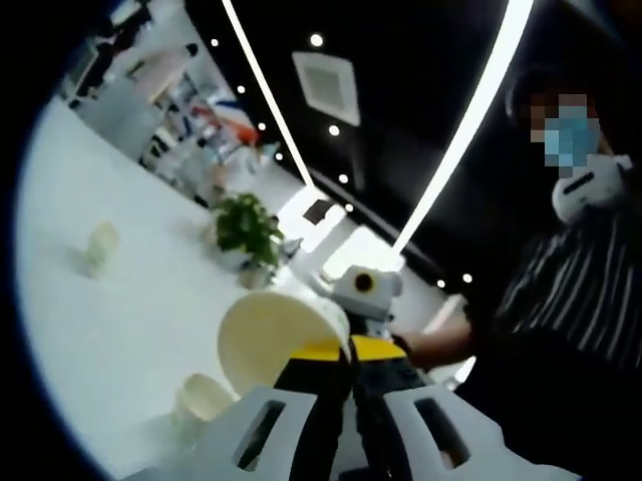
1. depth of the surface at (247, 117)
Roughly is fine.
4.6 metres
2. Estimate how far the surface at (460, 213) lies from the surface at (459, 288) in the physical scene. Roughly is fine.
2.6 metres
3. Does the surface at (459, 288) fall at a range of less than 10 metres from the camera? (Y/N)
Y
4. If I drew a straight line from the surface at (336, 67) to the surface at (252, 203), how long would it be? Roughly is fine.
1.8 metres
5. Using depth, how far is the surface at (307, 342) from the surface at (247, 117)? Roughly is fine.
6.3 metres
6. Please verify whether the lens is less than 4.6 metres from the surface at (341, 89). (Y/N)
Y
